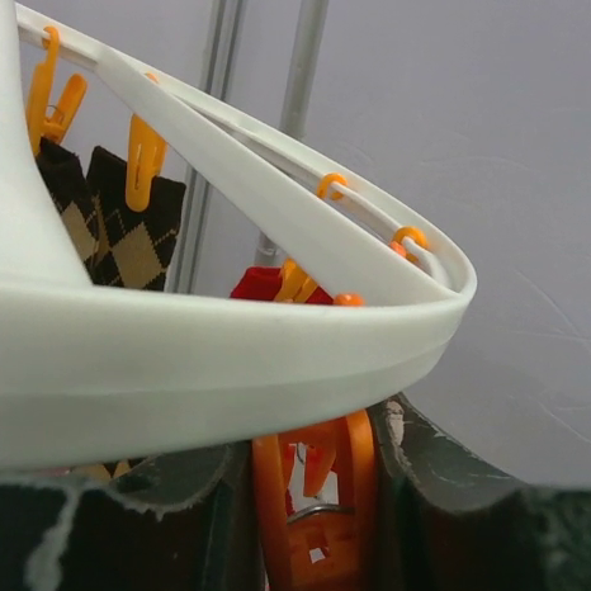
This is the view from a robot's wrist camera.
### How far from the tips of my gripper is the orange clothespin at <318, 552> (inches)?
2.1

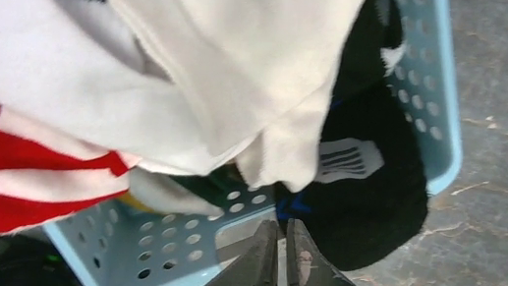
### How far from the tips of my gripper is the blue basket at <427, 58> (inches)?
5.1

